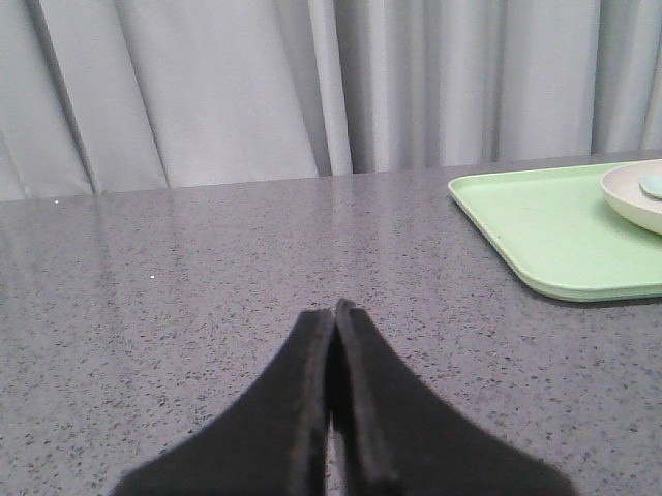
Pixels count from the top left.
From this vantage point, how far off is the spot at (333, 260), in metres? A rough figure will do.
0.40 m.
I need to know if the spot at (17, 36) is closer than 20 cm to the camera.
Nope.
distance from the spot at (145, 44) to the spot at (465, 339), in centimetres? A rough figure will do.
51 cm.
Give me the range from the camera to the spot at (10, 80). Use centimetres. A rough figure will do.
60 cm.
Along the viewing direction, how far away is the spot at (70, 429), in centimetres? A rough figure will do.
24 cm.
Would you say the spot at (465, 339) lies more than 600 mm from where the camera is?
Nope.
